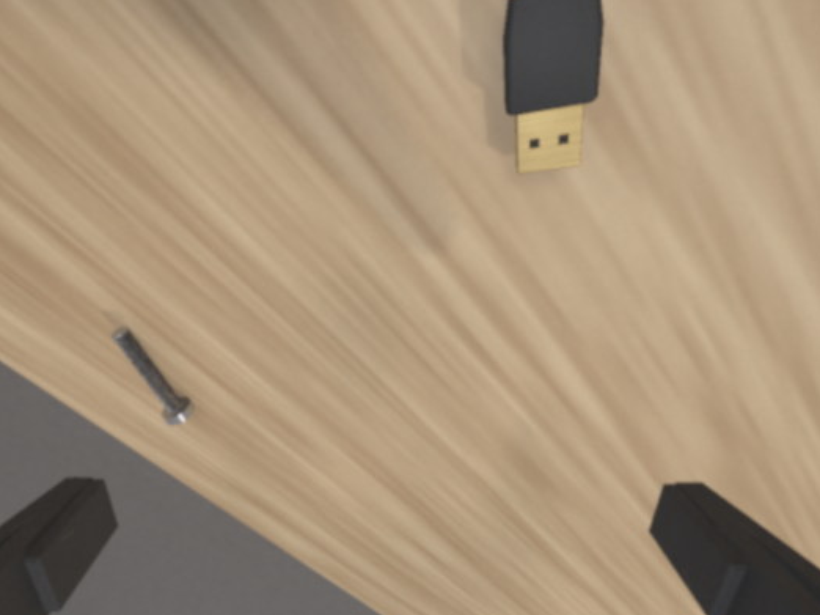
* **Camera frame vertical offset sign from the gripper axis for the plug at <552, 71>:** Up.
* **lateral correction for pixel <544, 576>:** Right by 3.0 inches.
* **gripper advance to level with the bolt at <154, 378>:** 3.0 inches.
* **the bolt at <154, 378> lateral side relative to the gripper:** Left.
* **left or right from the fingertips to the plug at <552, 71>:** Right.
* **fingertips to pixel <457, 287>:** Right by 0.8 inches, up by 0.9 inches, forward by 2.1 inches.
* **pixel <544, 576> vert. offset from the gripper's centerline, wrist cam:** Down by 4.9 inches.
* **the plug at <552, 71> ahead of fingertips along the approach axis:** 1.1 inches.
